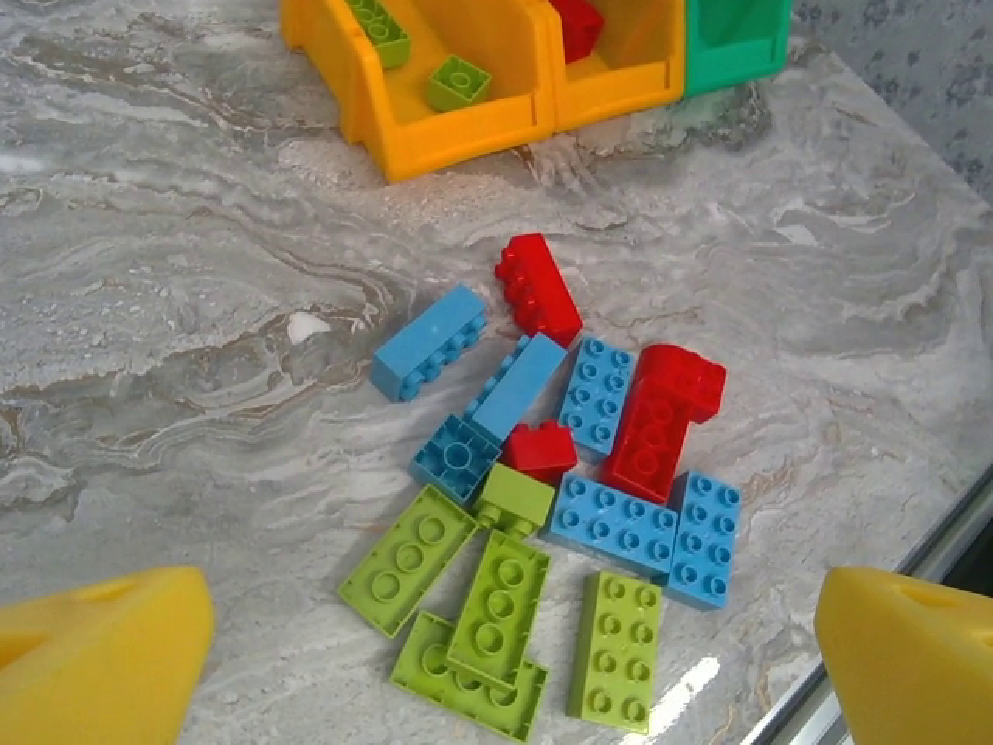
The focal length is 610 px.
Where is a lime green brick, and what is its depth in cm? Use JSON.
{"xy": [622, 606], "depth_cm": 28.2}
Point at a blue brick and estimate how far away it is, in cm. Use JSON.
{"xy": [446, 329], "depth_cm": 30.7}
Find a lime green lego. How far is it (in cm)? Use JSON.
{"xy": [397, 573], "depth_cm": 27.1}
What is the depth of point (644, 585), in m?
0.289
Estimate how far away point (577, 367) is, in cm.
33.2
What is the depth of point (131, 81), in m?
0.362
